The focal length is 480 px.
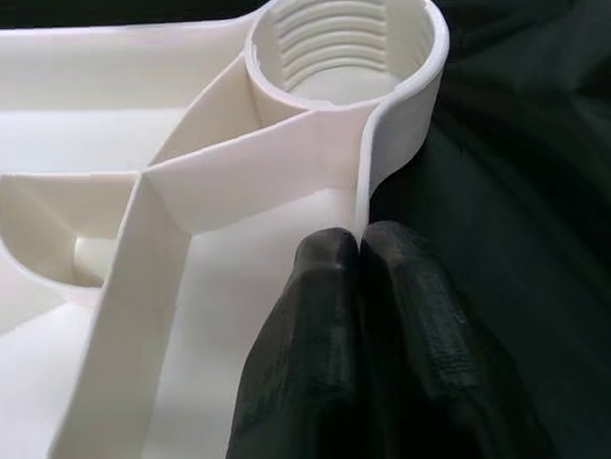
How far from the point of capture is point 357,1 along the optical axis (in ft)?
0.53

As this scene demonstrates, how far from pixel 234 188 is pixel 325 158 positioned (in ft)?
0.10

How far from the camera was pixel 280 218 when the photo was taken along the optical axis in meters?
0.15

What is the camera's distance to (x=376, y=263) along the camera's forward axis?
80 mm

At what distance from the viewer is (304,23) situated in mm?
163

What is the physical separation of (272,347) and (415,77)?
95 millimetres

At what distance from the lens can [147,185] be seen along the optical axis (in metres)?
0.14

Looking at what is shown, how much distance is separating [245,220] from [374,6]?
8.8 centimetres

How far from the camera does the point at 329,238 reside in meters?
0.08

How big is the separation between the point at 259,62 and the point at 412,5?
2.19 inches

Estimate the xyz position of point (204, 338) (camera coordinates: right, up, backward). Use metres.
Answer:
(-0.029, -0.031, -0.140)

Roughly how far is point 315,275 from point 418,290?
1.5 cm

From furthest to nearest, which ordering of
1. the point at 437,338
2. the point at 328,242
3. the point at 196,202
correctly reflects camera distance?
the point at 196,202 → the point at 328,242 → the point at 437,338

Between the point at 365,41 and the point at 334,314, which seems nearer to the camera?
the point at 334,314

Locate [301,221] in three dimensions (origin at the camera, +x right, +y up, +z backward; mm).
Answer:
(-1, 3, -152)

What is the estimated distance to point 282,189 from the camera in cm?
14.9

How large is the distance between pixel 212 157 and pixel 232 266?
36 millimetres

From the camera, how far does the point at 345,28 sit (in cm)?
16.5

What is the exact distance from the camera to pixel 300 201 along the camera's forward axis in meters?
0.15

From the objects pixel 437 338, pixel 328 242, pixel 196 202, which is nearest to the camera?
pixel 437 338

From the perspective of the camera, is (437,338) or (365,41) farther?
(365,41)

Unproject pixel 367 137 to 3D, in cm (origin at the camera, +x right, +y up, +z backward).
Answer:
(1.7, 2.4, -12.4)

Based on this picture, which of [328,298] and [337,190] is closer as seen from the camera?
[328,298]
